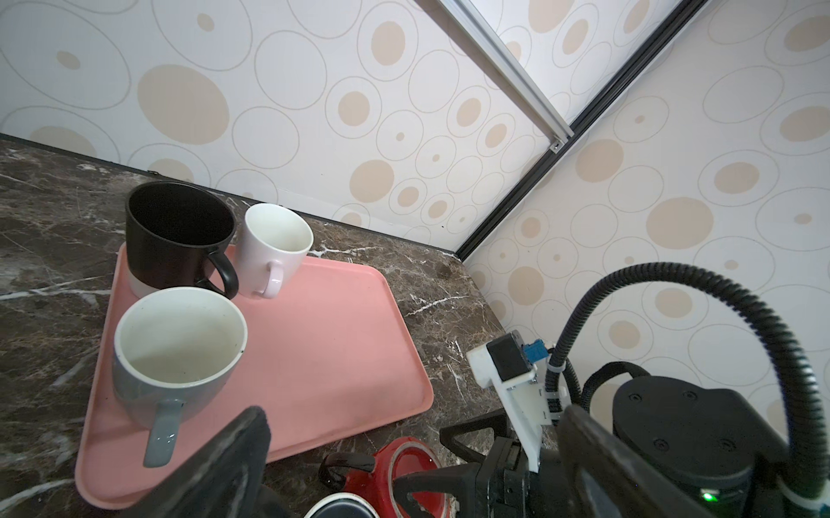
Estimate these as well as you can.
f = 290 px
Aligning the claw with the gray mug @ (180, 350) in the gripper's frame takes 217 millimetres to the left and 107 millimetres down.
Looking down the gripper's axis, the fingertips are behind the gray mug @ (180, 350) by 144 millimetres.
